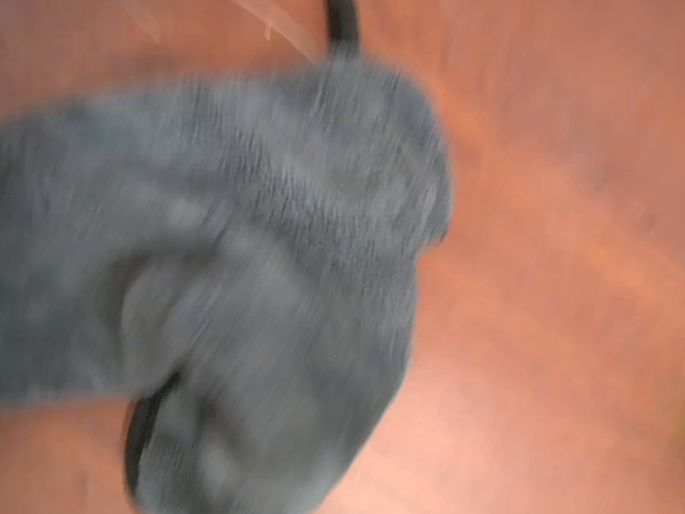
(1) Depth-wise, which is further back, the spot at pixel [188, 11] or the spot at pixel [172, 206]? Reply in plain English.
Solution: From the camera's viewpoint, the farther of the spot at pixel [188, 11] and the spot at pixel [172, 206] is the spot at pixel [188, 11].
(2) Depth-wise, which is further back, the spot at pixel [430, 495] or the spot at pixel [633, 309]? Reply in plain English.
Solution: From the camera's viewpoint, the farther of the spot at pixel [430, 495] and the spot at pixel [633, 309] is the spot at pixel [633, 309].
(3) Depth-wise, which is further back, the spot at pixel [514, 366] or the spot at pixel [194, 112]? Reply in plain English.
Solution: From the camera's viewpoint, the farther of the spot at pixel [514, 366] and the spot at pixel [194, 112] is the spot at pixel [514, 366].
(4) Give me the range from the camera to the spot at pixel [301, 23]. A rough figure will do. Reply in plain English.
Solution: The camera is separated from the spot at pixel [301, 23] by 0.20 meters.
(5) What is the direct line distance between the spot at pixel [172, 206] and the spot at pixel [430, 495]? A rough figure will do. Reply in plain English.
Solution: The spot at pixel [172, 206] and the spot at pixel [430, 495] are 0.16 meters apart.
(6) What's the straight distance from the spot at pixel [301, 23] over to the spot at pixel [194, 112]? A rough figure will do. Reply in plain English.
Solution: The spot at pixel [301, 23] and the spot at pixel [194, 112] sit about 0.06 meters from each other.
